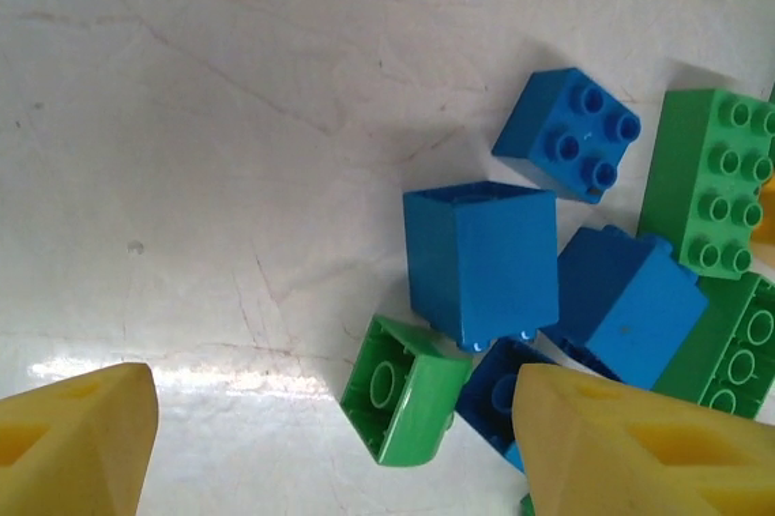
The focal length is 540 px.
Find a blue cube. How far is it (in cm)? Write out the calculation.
Pixel: (567, 134)
Edges: (517, 105), (620, 159)
Apparent span = sqrt((620 - 517)^2 + (159 - 105)^2) = 116 px
True span: about 3.6 cm
Depth = focal length * true span / apparent span = 540 * 3.6 / 116 = 16.8 cm
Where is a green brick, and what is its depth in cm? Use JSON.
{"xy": [710, 162], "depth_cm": 17.7}
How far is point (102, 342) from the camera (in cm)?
14.5
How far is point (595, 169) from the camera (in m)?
0.158
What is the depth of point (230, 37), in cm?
14.6
